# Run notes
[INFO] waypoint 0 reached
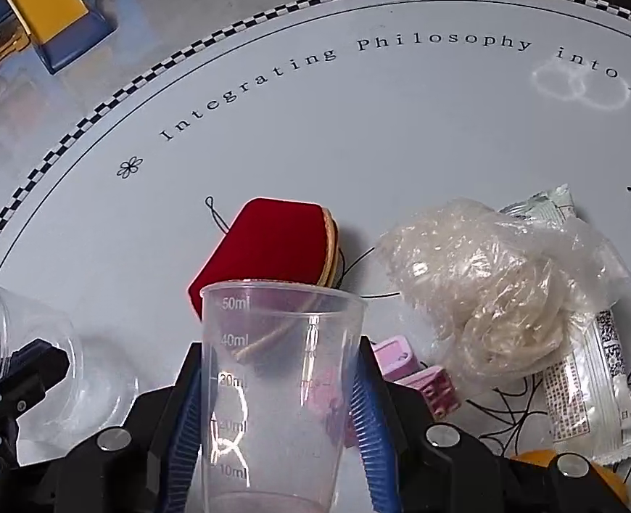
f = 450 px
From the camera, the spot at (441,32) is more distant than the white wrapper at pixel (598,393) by 18.4 centimeters.
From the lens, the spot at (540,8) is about 32.0 centimeters away.
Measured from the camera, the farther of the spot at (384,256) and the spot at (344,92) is the spot at (344,92).
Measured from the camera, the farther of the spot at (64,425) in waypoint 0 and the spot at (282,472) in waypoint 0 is the spot at (64,425) in waypoint 0.
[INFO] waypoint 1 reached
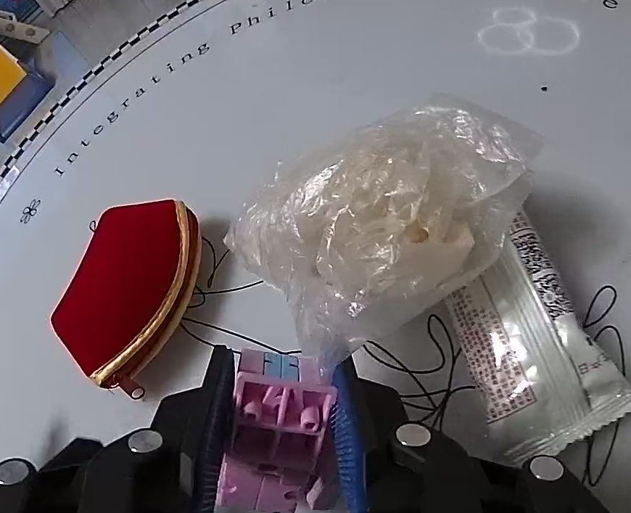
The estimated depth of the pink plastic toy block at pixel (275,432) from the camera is 10.1 centimeters.
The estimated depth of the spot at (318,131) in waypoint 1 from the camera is 21.7 centimeters.
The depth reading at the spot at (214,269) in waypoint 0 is 21.1 centimeters.
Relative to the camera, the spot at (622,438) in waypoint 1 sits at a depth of 10.6 centimeters.
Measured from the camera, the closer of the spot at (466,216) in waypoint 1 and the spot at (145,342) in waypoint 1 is the spot at (466,216) in waypoint 1.
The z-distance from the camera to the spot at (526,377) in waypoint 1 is 10.8 centimeters.
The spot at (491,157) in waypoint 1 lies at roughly 10.3 centimeters from the camera.
